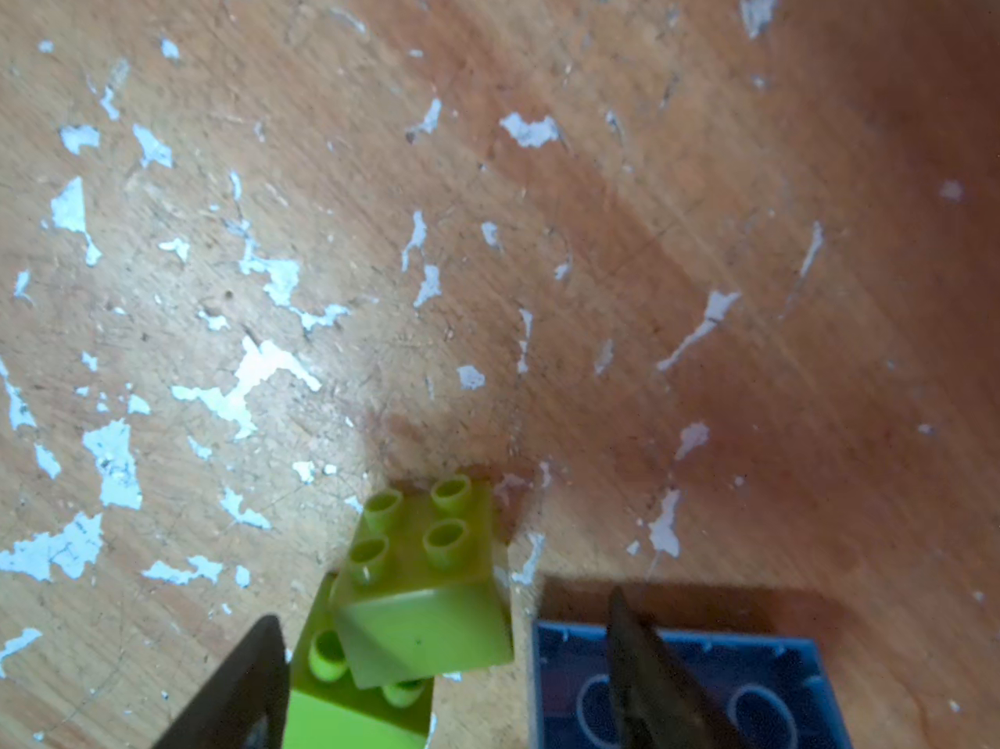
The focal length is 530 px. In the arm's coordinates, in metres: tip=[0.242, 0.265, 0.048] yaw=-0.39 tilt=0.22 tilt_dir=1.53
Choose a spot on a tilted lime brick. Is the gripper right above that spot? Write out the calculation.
Tilted lime brick: at (419, 615)
Going straight down, the gripper lands at: (452, 625)
Offset right in the picture ≈ -0.006 m
Offset up in the picture ≈ 0.002 m
Picture right, in the arm's axes = (cos(yaw), sin(yaw)) = (cos(-0.39), sin(-0.39)) = (0.925, -0.380)
Picture up, in the arm's axes = (-sin(yaw), cos(yaw)) = (0.380, 0.925)
Move = offset right × picture right + offset up × picture up = -0.006 × (0.925, -0.380) + 0.002 × (0.380, 0.925) = (-0.005, 0.004) m
Goal = tip + move = (0.242, 0.265) + (-0.005, 0.004) = (0.237, 0.269) m
Distance to move = √((-0.005)² + 0.004²) = 0.006 m
Lined up (within 0.02 m)? 0.006 < 0.02, so yes
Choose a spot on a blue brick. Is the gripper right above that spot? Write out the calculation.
Blue brick: at (564, 697)
Going straight down, the gripper lands at: (452, 625)
Offset right in the picture ≈ 0.024 m
Offset up in the picture ≈ -0.026 m
Picture right, in the arm's axes = (cos(yaw), sin(yaw)) = (cos(-0.39), sin(-0.39)) = (0.925, -0.380)
Picture up, in the arm's axes = (-sin(yaw), cos(yaw)) = (0.380, 0.925)
Move = offset right × picture right + offset up × picture up = 0.024 × (0.925, -0.380) + (-0.026) × (0.380, 0.925) = (0.012, -0.033) m
Goal = tip + move = (0.242, 0.265) + (0.012, -0.033) = (0.254, 0.232) m
Distance to move = √(0.012² + (-0.033)²) = 0.035 m
Lined up (within 0.02 m)? 0.035 ≥ 0.02, so no
